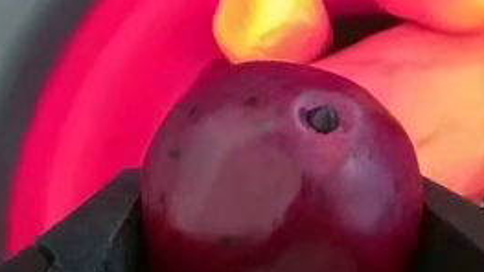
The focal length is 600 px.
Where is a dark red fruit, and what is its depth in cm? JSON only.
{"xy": [282, 232], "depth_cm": 7.7}
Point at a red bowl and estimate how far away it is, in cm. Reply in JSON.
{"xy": [83, 100], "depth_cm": 14.0}
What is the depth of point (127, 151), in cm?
14.5
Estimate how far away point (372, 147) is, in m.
0.081
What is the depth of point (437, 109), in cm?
13.4
